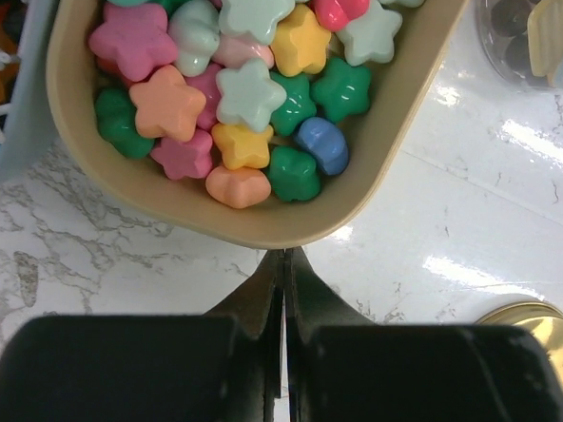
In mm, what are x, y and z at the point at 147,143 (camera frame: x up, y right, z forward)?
(23, -46, 128)

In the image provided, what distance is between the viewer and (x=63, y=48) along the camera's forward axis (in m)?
0.101

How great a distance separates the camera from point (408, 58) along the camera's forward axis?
125 millimetres

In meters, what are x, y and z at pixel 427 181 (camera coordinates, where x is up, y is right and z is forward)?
(0.014, 0.069, 0.174)

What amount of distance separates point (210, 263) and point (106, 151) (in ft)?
0.232

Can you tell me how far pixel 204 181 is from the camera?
0.139m

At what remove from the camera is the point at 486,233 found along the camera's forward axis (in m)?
0.189

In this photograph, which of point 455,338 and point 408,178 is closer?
point 455,338

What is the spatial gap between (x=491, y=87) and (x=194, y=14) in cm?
13.0

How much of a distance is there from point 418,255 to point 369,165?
0.266 feet

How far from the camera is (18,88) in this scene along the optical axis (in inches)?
3.92

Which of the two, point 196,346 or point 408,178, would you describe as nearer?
point 196,346

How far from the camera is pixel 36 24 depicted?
94 millimetres

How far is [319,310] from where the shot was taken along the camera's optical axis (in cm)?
8.2

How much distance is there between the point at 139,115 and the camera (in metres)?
0.119

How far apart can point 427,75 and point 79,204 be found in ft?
0.458

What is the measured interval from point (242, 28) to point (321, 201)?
0.064 m

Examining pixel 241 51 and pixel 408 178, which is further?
pixel 408 178

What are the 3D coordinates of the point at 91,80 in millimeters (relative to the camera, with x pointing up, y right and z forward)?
(44, -63, 124)

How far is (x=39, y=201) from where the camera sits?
0.492ft

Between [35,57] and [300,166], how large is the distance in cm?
8.4

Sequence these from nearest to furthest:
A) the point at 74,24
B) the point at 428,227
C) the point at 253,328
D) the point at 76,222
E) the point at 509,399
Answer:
the point at 509,399, the point at 253,328, the point at 74,24, the point at 76,222, the point at 428,227

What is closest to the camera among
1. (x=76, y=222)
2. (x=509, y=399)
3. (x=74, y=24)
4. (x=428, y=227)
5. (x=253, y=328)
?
(x=509, y=399)
